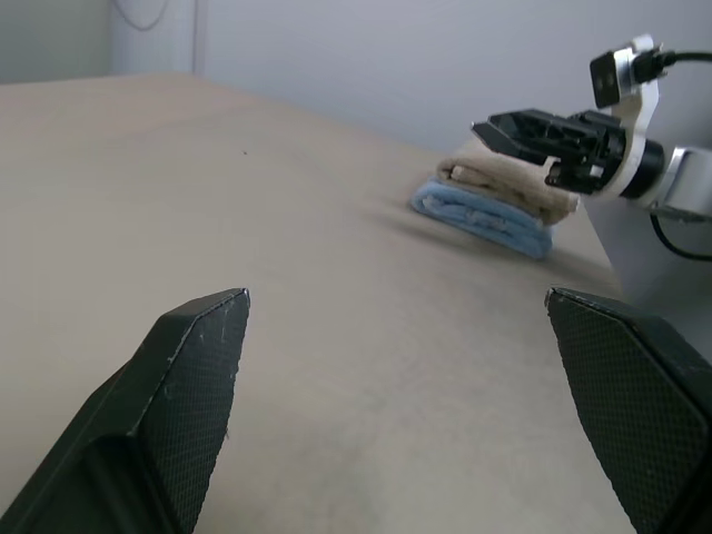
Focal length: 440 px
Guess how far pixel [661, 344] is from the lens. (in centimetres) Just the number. 7
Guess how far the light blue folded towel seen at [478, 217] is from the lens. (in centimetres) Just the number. 46
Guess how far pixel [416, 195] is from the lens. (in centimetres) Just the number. 48
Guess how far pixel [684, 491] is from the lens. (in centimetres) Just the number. 6
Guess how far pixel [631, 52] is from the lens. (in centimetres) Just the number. 33
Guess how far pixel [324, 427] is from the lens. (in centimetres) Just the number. 21
